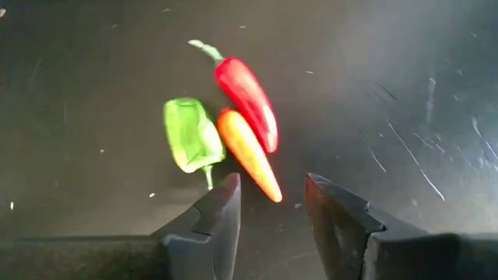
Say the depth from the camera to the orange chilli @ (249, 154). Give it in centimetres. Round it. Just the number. 13
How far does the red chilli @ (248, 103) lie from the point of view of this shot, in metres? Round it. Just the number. 0.13
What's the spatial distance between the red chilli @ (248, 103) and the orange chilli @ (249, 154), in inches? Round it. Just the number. 1
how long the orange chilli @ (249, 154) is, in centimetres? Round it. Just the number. 6
